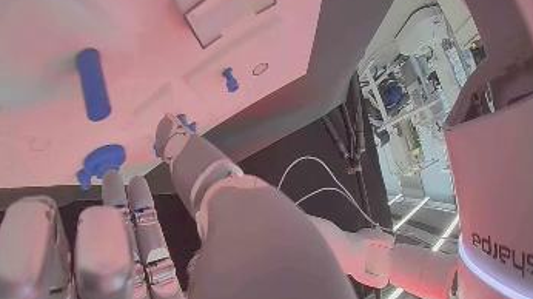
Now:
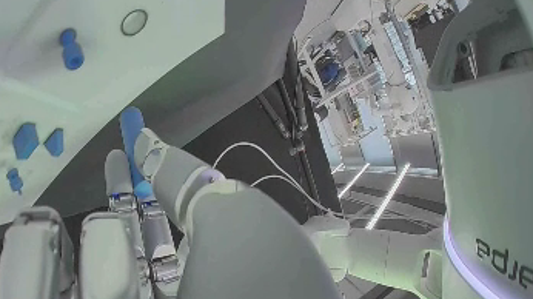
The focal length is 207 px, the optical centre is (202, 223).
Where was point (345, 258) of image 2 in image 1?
[386, 267]
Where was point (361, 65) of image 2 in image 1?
[424, 91]
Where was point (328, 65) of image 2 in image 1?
[392, 88]
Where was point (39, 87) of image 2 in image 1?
[197, 93]
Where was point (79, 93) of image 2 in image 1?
[214, 102]
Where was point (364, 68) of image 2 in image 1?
[427, 95]
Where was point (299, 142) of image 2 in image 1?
[357, 162]
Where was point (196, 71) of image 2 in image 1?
[281, 97]
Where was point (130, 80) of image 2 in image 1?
[242, 99]
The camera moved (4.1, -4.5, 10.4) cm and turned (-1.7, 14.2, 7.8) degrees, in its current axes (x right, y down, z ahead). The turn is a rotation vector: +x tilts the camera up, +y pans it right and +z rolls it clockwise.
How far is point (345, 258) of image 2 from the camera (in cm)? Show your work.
Same point in image 1: (386, 267)
Lens distortion: too large to triangulate
Estimated depth ≈ 36.9 cm
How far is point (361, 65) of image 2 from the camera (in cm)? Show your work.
Same point in image 1: (424, 91)
Lens distortion: too large to triangulate
Estimated depth ≈ 205.0 cm
